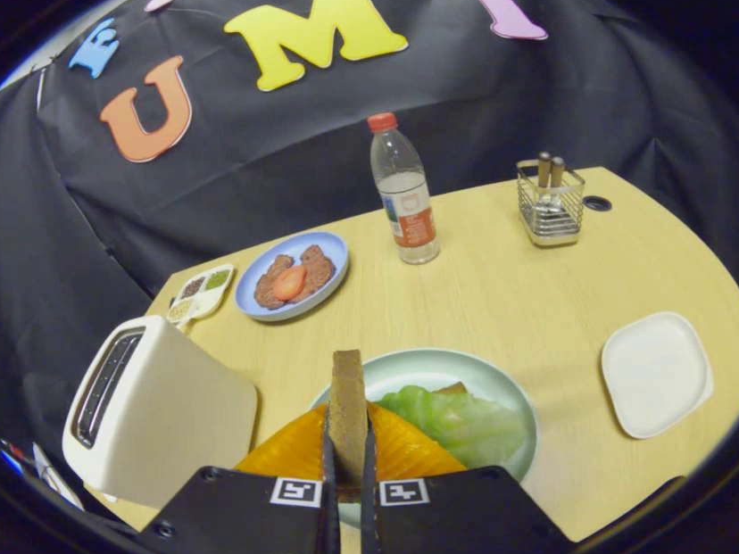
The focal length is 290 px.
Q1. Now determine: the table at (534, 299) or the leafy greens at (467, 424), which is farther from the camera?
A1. The table

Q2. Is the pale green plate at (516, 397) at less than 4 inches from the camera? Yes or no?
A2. No

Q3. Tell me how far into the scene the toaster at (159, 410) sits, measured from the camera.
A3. 6.1 inches

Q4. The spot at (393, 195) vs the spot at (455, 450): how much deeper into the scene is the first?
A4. 6.8 inches

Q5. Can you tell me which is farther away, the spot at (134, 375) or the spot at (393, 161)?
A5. The spot at (393, 161)

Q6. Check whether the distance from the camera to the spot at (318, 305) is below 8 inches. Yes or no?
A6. No

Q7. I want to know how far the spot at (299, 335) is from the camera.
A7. 14.8 inches

